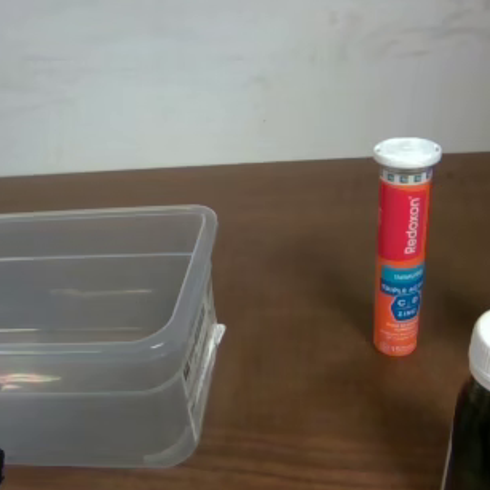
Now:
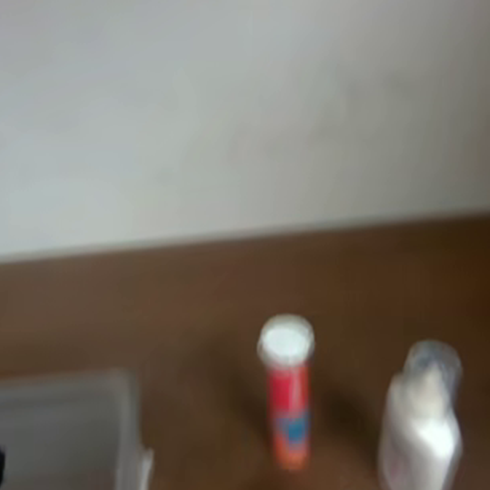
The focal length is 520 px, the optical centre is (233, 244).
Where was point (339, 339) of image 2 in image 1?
[457, 251]
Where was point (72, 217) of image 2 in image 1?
[166, 128]
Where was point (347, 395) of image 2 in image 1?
[468, 297]
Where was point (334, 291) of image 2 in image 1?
[452, 207]
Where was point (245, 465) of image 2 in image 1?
[335, 351]
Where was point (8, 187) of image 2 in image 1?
[106, 88]
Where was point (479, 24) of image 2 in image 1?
out of view
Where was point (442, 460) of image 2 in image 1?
out of view
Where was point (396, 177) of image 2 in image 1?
out of view
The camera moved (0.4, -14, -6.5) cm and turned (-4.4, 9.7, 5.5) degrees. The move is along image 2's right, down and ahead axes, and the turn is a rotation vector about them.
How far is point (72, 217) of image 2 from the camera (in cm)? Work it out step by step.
In image 1: (166, 128)
Lens distortion: small
Without the rotation = (166, 128) rotated by (4.4, -9.7, -5.5) degrees = (58, 92)
Shift in y = 92 - 217 = -125 px
Pixels from centre = 92 - 244 = -152 px
Depth = (focal length × move down - pixels from centre × move ahead) / shift = (520 × (-14) - (-152) × (-6.5)) / (-125) = (-7280 - 988) / (-125) = -8268 / (-125) = 66.1 cm
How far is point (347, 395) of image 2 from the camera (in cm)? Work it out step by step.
In image 1: (468, 297)
Lens distortion: small
Without the rotation = (468, 297) rotated by (4.4, -9.7, -5.5) degrees = (370, 238)
Shift in y = 238 - 395 = -157 px
Pixels from centre = 238 - 244 = -6 px
Depth = (focal length × move down - pixels from centre × move ahead) / shift = (520 × (-14) - (-6) × (-6.5)) / (-157) = (-7280 - 39) / (-157) = -7319 / (-157) = 46.6 cm
